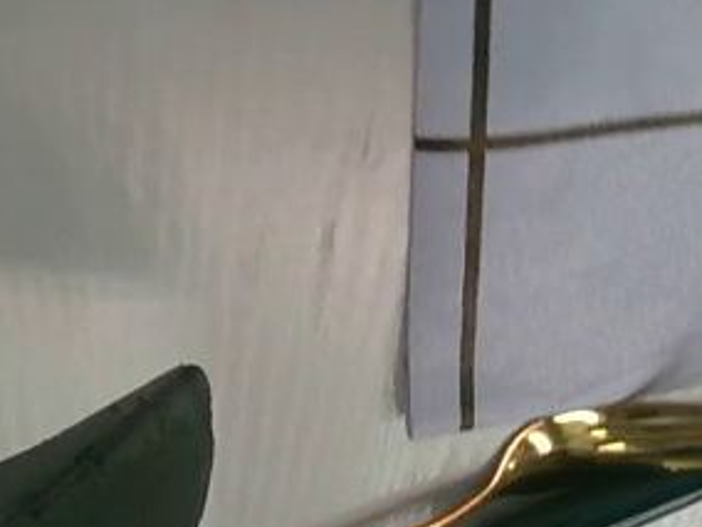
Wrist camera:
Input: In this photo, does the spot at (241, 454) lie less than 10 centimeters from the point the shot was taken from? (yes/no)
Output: no
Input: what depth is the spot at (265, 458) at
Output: approx. 19 centimeters
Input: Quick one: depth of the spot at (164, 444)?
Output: approx. 13 centimeters
